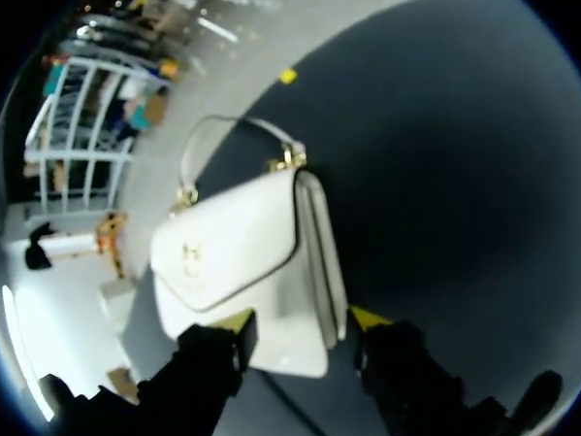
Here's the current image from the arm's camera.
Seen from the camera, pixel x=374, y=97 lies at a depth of 14 centimetres.
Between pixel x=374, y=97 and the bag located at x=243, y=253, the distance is 15 centimetres.
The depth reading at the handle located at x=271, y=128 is 18 centimetres.
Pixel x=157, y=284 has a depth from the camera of 19 centimetres.
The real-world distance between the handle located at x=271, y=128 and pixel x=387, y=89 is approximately 11 centimetres.
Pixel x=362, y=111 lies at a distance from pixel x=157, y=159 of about 227 centimetres.
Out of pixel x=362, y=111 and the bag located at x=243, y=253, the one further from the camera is pixel x=362, y=111.
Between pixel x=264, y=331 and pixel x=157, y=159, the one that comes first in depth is pixel x=264, y=331.
